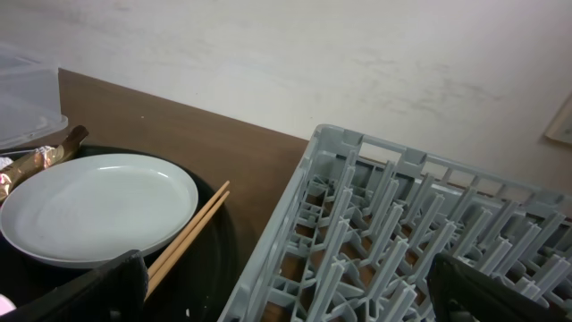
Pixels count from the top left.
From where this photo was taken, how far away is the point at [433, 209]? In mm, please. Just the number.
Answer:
365
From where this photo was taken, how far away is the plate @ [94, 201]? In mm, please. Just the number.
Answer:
337
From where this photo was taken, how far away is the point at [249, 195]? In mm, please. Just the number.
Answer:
425
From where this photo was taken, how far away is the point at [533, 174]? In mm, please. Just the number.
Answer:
559
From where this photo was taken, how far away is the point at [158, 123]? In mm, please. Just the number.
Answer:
561
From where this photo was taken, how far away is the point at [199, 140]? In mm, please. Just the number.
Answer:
537
